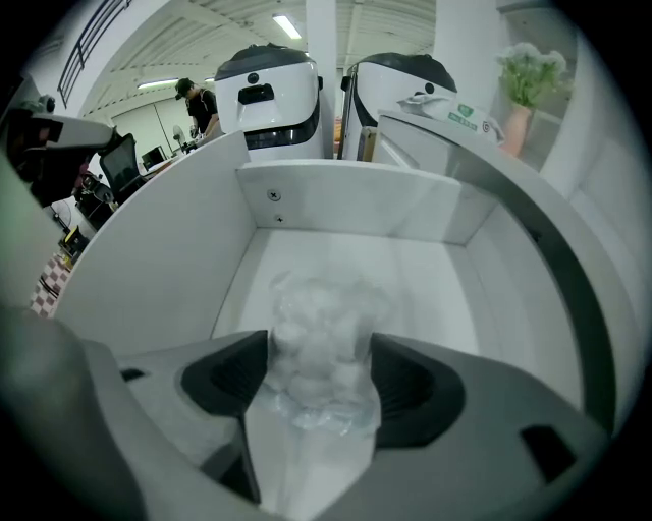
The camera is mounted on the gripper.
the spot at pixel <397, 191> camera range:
5 in
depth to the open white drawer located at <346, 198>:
5 in
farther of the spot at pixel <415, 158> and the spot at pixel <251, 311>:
the spot at pixel <415, 158>
